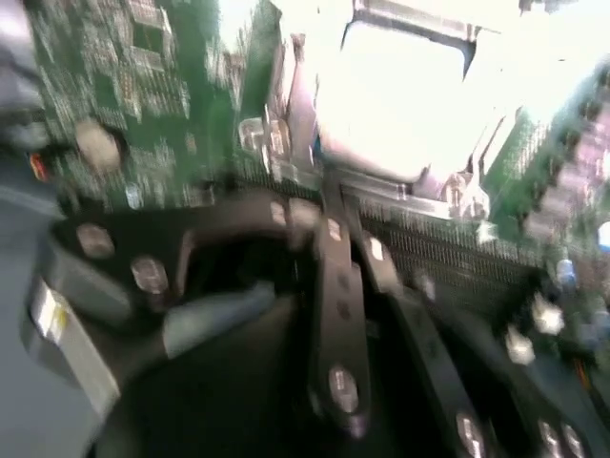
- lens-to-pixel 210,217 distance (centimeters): 10
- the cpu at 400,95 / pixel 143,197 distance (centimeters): 13
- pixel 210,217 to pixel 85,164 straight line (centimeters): 11
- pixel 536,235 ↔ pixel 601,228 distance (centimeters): 2
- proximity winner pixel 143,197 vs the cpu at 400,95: cpu at 400,95
